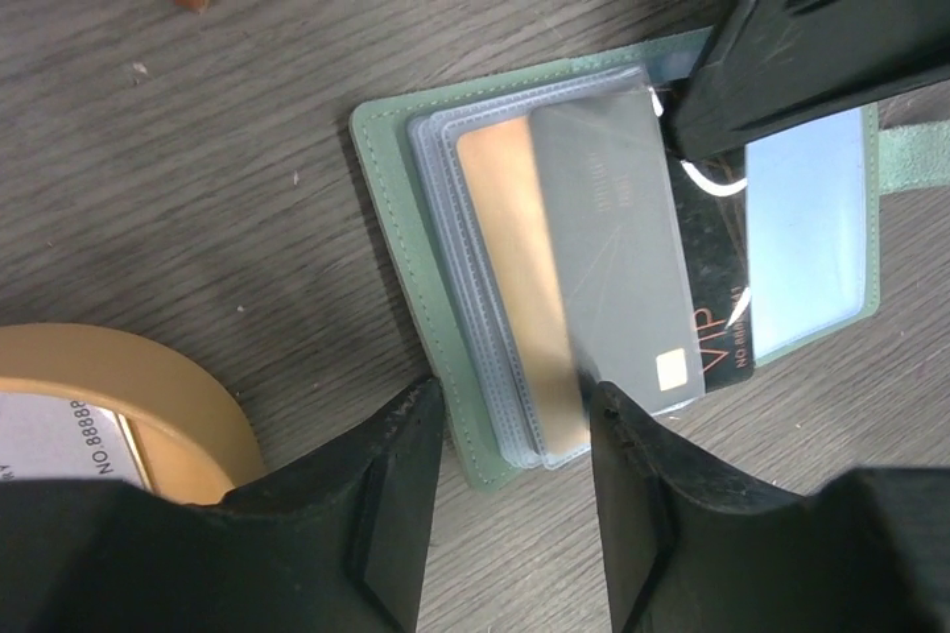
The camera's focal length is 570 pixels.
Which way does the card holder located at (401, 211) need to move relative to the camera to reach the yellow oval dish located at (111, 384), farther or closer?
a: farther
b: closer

b

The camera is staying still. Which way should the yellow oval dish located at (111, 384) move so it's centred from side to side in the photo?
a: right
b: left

a

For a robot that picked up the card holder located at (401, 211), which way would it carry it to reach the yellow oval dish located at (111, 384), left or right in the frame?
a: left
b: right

a

